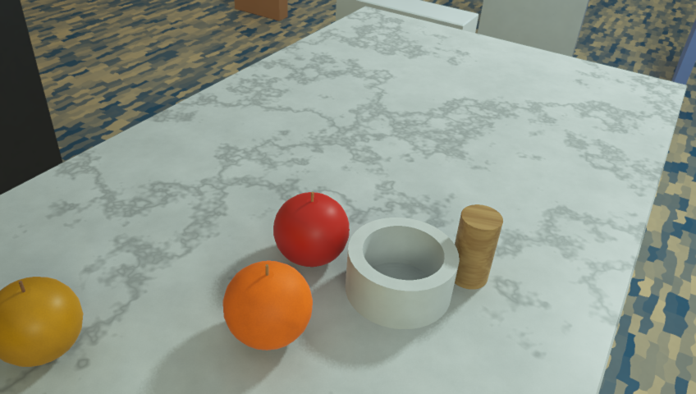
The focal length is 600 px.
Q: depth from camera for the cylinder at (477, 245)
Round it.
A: roughly 22 in
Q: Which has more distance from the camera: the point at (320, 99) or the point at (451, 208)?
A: the point at (320, 99)
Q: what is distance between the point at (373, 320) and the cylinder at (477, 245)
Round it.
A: roughly 5 in
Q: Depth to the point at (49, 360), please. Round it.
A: roughly 18 in
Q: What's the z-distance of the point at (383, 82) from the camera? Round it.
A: roughly 38 in
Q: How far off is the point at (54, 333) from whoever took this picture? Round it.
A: roughly 18 in
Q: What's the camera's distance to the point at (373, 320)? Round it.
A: roughly 21 in
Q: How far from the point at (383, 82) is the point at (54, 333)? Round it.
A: roughly 25 in
